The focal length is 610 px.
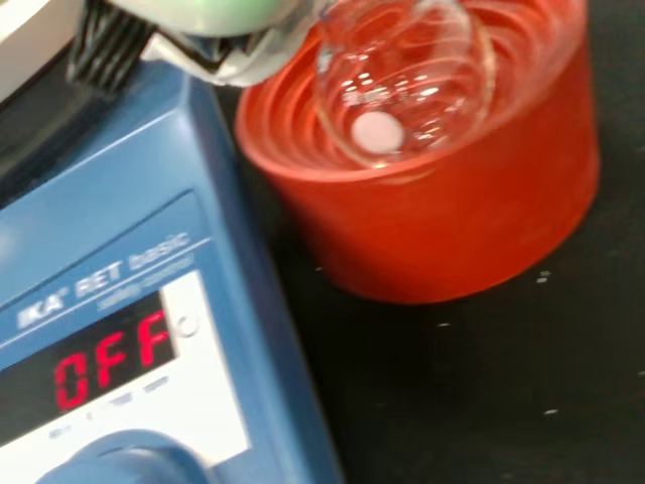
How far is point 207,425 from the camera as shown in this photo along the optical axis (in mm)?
114

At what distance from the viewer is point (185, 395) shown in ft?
0.39

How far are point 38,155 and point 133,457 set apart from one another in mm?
95

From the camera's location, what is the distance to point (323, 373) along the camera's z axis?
168mm

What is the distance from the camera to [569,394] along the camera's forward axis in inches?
5.46

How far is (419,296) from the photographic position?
16.7 centimetres

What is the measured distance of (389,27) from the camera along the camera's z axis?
15.5cm

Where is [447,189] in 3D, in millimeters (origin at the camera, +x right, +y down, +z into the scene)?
(28, -12, 138)

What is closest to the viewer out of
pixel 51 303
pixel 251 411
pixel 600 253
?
pixel 251 411

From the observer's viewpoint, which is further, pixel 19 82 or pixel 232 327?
pixel 19 82

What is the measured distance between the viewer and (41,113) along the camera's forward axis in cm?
16.7

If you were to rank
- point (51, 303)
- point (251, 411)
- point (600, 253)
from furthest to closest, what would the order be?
point (600, 253) > point (51, 303) > point (251, 411)

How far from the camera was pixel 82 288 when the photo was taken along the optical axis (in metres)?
0.14

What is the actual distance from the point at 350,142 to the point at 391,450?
0.256ft

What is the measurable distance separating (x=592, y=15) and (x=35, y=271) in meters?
0.20

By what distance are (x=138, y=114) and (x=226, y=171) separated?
38 mm

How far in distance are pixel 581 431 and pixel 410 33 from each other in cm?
10.1

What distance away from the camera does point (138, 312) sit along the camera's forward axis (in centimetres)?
13.0

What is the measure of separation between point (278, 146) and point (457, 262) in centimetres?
5.7

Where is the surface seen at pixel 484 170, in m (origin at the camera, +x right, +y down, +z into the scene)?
(0.035, -0.016, 0.137)

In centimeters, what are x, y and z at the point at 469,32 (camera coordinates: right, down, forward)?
(3.7, -5.4, 15.8)

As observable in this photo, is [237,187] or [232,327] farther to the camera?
[237,187]
